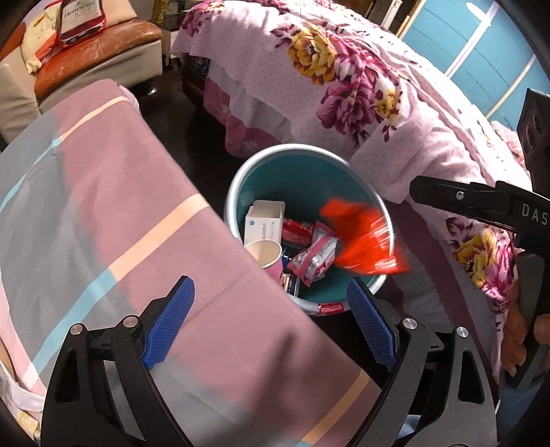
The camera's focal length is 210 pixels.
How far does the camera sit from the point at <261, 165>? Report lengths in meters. Roughly 0.281 m
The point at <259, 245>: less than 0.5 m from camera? Yes
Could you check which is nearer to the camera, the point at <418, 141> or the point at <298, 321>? The point at <298, 321>
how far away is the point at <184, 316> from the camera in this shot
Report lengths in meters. Roughly 0.095 m
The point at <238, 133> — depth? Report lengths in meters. Roughly 0.511 m
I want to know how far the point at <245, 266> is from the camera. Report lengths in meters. Roughly 0.156 m
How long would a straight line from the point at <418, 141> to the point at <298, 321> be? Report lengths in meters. Roughly 0.291 m
